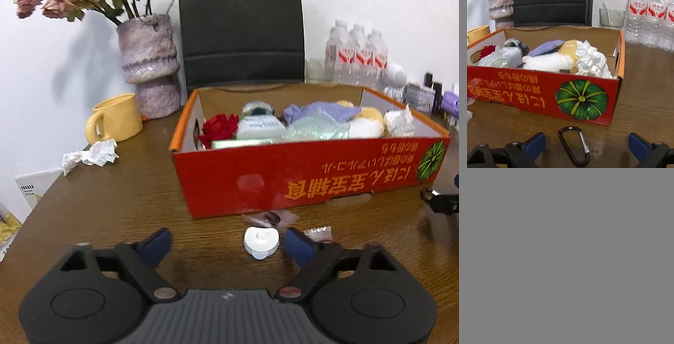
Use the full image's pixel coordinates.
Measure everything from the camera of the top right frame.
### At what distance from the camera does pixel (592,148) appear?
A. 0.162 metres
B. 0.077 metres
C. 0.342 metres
A. 0.162 metres

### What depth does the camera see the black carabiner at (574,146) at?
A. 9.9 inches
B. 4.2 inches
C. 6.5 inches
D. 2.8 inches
C. 6.5 inches

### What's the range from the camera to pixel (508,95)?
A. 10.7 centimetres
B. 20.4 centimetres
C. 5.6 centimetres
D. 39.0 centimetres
B. 20.4 centimetres

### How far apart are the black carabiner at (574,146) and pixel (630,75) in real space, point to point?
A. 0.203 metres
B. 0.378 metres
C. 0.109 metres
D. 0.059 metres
A. 0.203 metres

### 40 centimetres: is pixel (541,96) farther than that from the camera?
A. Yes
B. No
B. No

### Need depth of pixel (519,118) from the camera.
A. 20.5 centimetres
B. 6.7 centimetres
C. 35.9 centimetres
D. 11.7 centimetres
A. 20.5 centimetres

